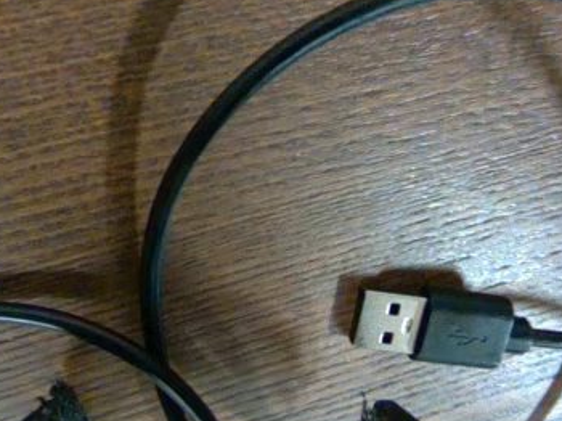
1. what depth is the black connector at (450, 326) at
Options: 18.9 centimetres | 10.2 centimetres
10.2 centimetres
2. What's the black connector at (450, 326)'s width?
1.5 centimetres
